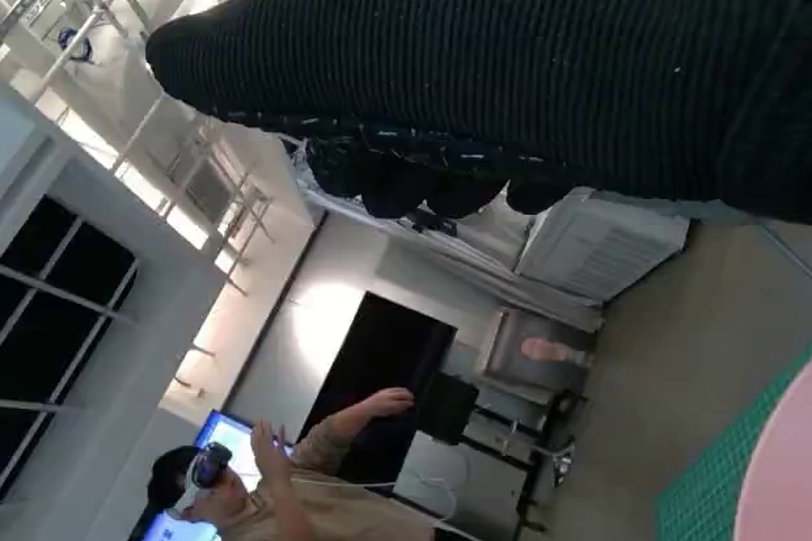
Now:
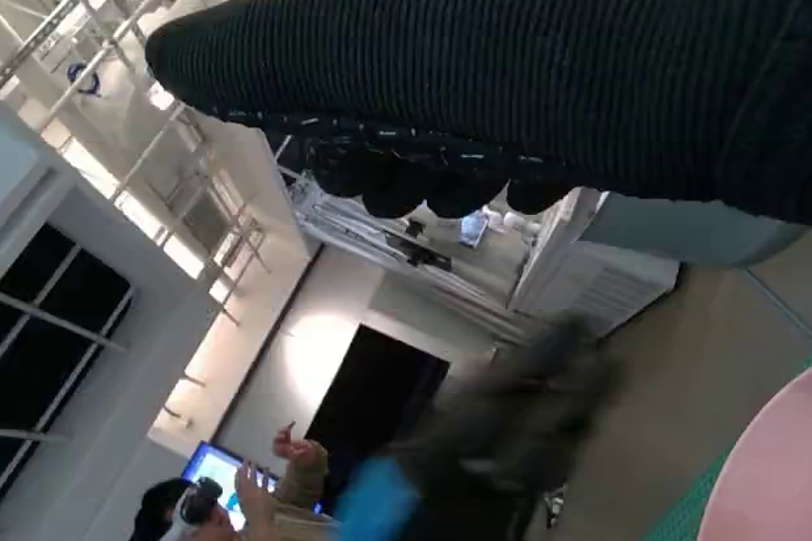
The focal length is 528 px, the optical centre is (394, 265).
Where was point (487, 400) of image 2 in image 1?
moved
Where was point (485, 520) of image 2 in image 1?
moved
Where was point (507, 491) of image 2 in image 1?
moved
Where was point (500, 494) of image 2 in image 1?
moved
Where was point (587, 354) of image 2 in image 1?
moved
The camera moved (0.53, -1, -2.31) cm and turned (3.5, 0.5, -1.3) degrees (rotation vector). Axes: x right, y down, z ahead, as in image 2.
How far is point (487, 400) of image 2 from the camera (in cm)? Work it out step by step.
Same point in image 1: it moved, so can't triangulate
Depth by eye ≈ 17.0 cm
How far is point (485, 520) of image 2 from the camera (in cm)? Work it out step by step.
Same point in image 1: it moved, so can't triangulate
Depth by eye ≈ 16.5 cm
